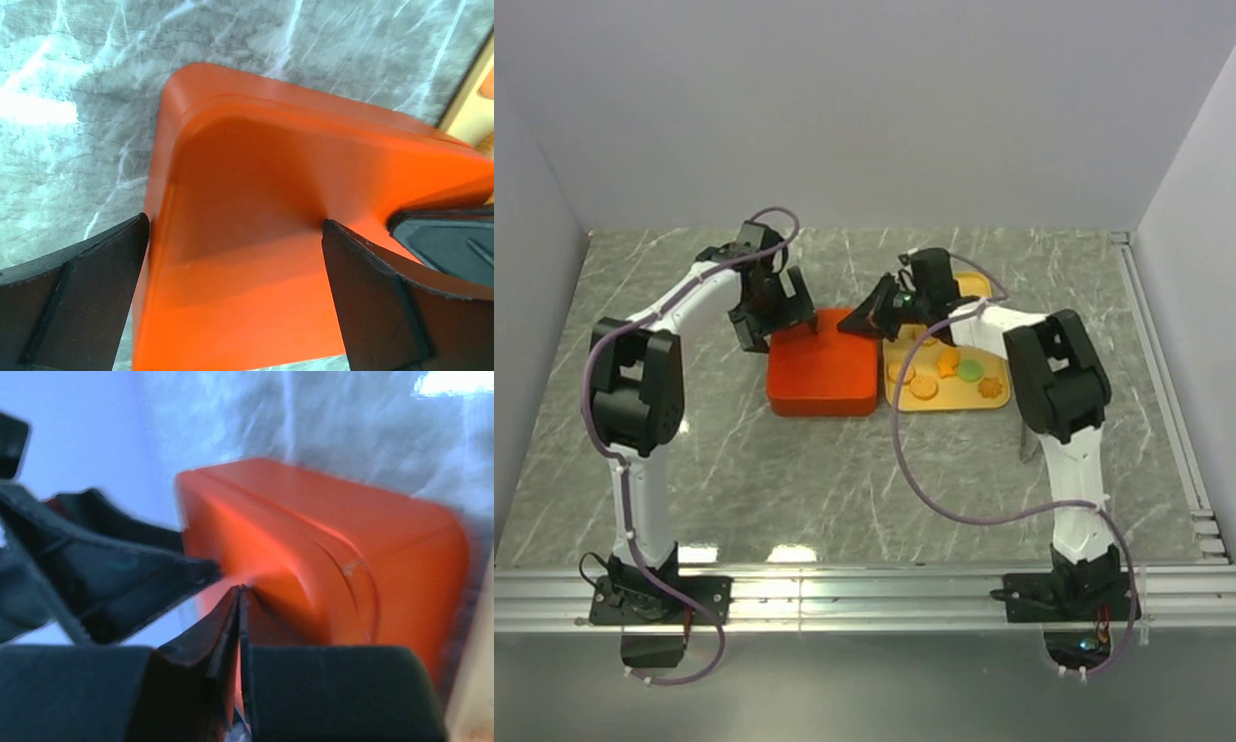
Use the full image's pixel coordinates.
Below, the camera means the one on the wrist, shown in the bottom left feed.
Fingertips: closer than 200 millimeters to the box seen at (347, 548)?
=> Yes.
